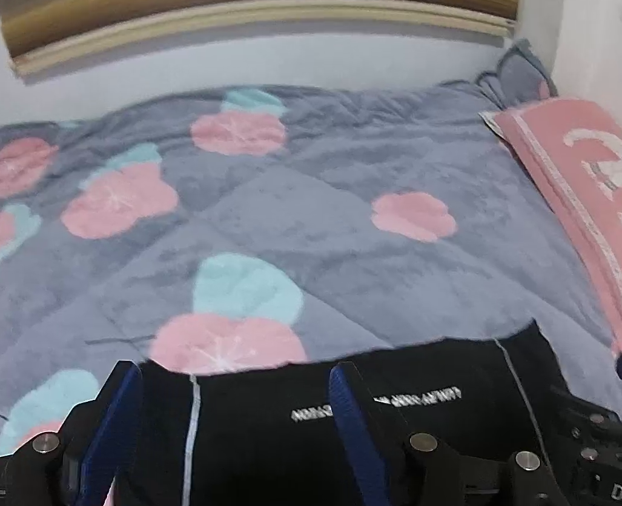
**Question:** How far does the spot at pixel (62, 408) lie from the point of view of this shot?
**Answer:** approximately 14.6 inches

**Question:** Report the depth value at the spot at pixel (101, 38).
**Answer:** approximately 26.5 inches

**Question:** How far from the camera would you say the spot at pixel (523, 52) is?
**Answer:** approximately 31.2 inches

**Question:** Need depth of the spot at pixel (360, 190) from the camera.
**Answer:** approximately 27.1 inches

